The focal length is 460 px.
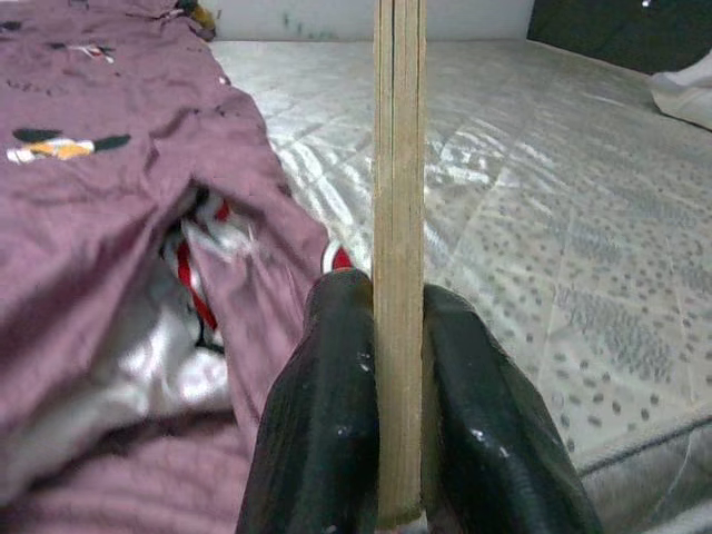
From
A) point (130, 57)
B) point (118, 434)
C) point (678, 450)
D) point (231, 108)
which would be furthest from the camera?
point (130, 57)

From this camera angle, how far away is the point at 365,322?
0.075 m

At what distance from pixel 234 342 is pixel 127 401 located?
0.199ft

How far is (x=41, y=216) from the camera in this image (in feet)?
1.310

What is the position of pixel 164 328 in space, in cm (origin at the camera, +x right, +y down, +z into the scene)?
(-10.8, 3.4, 24.7)

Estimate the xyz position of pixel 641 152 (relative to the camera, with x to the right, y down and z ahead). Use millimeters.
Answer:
(447, -181, 716)

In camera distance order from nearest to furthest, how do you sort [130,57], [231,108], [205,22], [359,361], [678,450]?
[359,361], [678,450], [231,108], [130,57], [205,22]

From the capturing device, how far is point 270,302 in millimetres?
243

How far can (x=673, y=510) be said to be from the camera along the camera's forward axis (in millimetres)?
291

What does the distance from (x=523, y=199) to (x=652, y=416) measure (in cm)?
30.6

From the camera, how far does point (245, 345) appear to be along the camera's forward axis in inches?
9.11

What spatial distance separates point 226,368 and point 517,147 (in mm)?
597

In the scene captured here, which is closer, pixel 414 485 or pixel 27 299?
pixel 414 485

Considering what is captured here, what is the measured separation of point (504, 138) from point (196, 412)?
2.103 ft

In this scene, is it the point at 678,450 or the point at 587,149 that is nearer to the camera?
the point at 678,450

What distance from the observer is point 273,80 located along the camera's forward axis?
0.934 meters

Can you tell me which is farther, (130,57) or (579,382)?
(130,57)

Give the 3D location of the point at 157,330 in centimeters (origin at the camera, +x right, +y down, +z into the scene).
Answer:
(-11.0, 3.5, 24.4)

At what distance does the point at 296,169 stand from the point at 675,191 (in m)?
0.502

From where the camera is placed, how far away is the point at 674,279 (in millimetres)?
424

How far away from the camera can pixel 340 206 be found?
1.652 ft

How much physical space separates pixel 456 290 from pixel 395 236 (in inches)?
12.67

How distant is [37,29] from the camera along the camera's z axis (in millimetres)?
951
